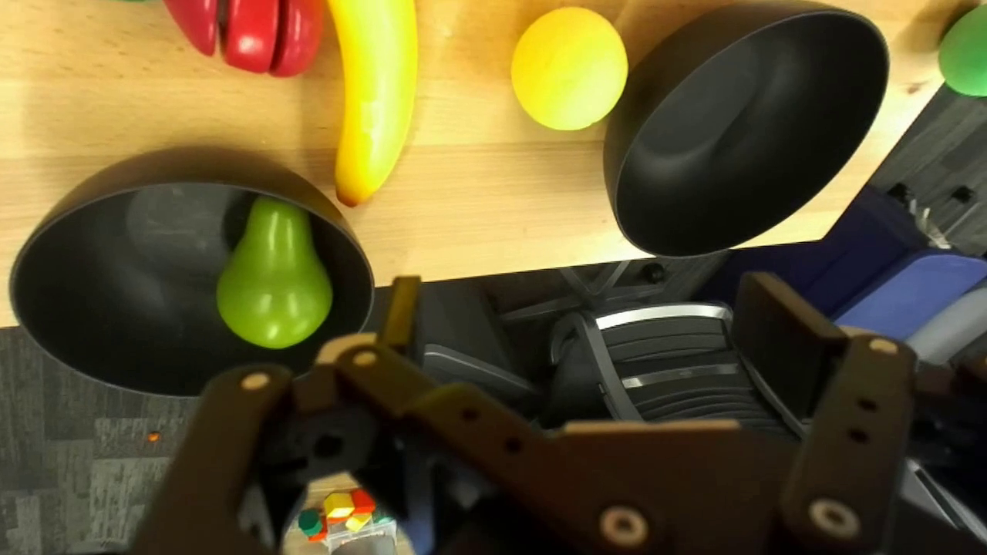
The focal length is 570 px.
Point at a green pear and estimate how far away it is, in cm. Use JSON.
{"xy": [273, 277], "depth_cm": 31.1}
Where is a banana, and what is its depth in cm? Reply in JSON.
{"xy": [378, 92], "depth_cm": 26.1}
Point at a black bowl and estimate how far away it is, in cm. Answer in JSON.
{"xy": [100, 315], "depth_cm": 31.4}
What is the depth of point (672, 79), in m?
0.30
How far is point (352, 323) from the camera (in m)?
0.35
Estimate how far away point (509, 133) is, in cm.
33.7
